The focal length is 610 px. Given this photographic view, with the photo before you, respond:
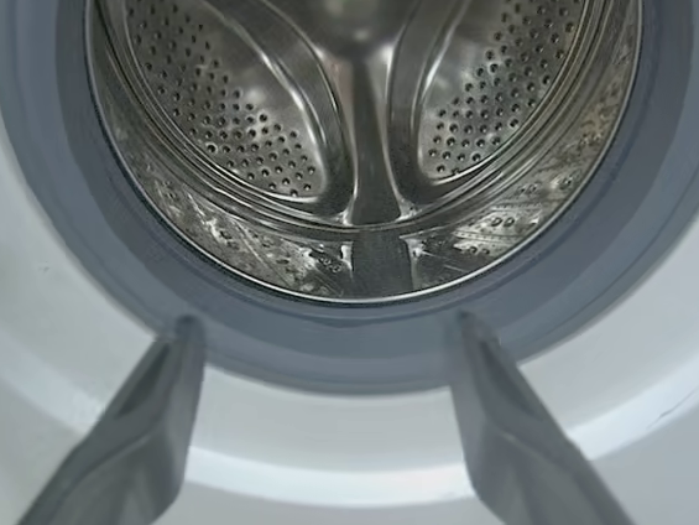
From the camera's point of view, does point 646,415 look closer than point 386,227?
Yes

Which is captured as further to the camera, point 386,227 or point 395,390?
point 386,227

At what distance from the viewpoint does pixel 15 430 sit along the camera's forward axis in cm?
36.6

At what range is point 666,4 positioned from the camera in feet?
0.94

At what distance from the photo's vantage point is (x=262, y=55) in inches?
25.37

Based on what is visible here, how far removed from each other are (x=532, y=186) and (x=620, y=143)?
32.8cm

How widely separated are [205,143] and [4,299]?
0.39m

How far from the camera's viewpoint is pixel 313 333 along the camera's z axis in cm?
39.0

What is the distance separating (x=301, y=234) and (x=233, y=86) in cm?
18.0

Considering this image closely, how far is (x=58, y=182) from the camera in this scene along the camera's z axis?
1.001 ft

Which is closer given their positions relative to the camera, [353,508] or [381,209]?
[353,508]

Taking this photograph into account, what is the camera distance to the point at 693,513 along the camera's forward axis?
0.41m

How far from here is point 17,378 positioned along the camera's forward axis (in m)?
0.35

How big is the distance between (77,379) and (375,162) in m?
0.43

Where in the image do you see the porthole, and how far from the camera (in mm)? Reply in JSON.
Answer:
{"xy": [361, 102], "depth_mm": 672}

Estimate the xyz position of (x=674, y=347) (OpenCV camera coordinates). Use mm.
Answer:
(189, 50, 357)

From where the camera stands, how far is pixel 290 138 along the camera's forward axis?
0.70 m

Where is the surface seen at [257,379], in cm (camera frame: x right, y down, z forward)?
(-5.7, 7.3, 37.4)
